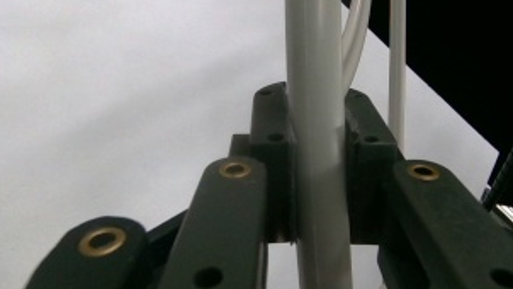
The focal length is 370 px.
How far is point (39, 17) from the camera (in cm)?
26.6
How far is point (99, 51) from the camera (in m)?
0.27
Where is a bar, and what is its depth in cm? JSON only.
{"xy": [310, 41], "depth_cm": 8.7}
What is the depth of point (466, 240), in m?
0.06
